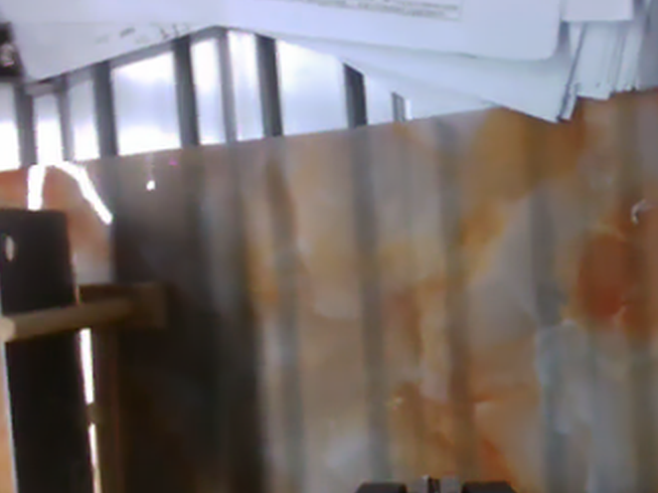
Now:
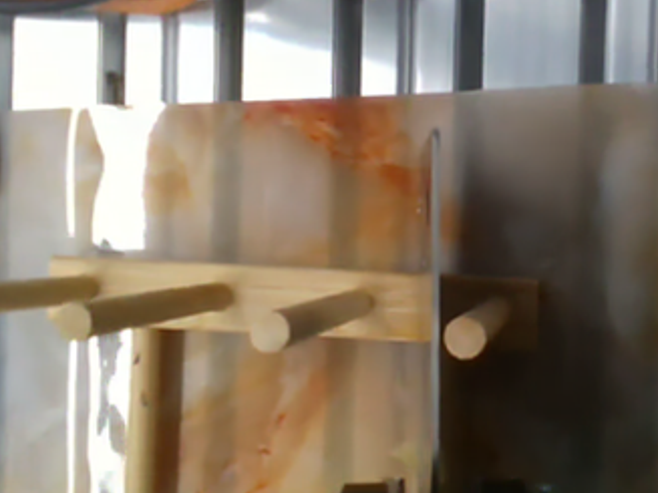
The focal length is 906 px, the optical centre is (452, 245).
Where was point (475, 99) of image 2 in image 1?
[113, 162]
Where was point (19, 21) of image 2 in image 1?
out of view
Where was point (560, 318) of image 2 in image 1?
[184, 306]
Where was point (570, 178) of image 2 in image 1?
[181, 211]
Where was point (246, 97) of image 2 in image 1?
out of view
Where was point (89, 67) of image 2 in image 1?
out of view
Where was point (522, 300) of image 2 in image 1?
[151, 297]
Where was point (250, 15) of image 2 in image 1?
out of view
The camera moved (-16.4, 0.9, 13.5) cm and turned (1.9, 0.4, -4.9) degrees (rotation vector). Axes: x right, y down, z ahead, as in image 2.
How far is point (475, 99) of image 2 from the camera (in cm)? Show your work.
Same point in image 1: (113, 162)
Lens distortion: small
With the camera's turn undone = (113, 162) rotated by (-1.9, -0.4, 4.9) degrees = (114, 163)
Parallax in x = 114 − 475 = -361 px
Pixels from centre = 114 − 452 = -338 px
Depth = (focal length × move right − pixels from centre × move ahead) ÷ parallax = (906 × (-16.4) − (-338) × 13.5) ÷ (-361) = (-14858.4 − (-4563)) ÷ (-361) = -10295.4 ÷ (-361) = 28.5 cm
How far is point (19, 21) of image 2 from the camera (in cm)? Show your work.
Same point in image 1: out of view, so can't triangulate
Depth by eye ≈ 30.5 cm
